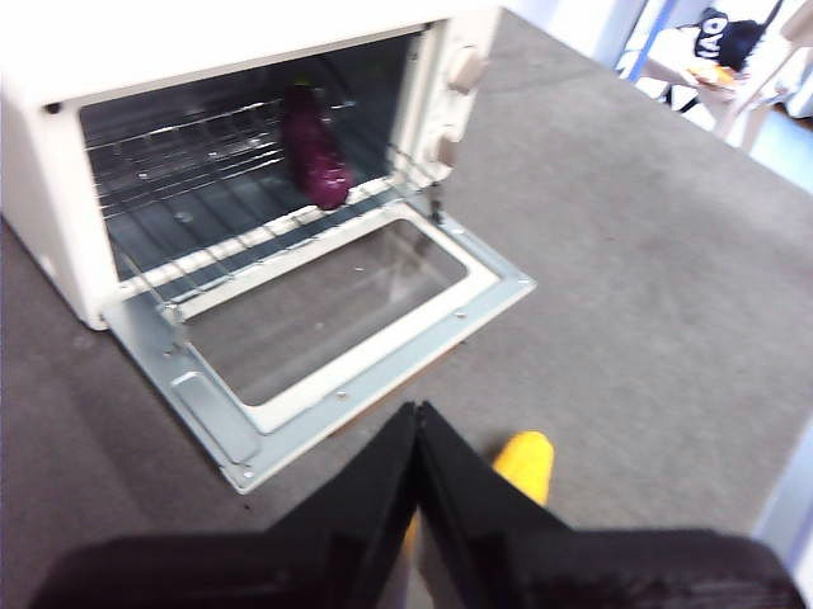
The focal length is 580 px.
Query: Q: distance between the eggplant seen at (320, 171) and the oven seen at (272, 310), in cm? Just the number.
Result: 12.0
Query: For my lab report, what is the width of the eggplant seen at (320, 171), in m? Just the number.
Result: 0.042
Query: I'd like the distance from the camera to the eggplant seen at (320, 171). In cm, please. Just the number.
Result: 44.9
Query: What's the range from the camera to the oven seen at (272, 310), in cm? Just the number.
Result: 47.6
